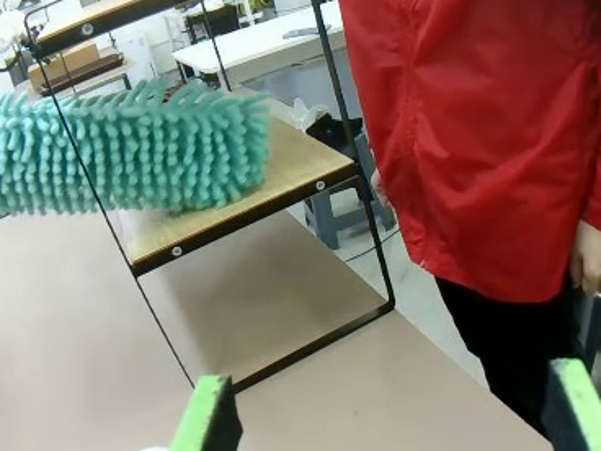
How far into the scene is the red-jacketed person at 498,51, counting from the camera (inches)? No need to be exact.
20 in
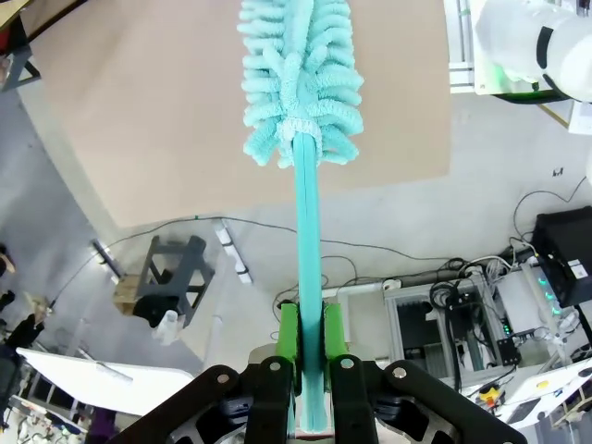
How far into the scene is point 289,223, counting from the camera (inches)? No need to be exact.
67 in
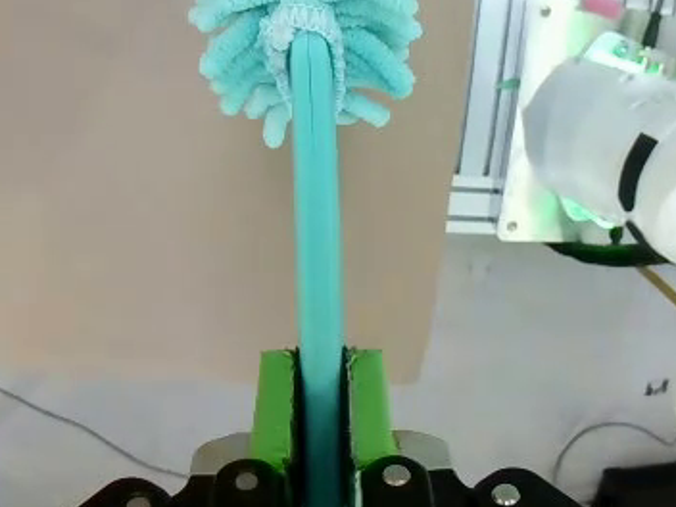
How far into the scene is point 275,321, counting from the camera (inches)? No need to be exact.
21 in
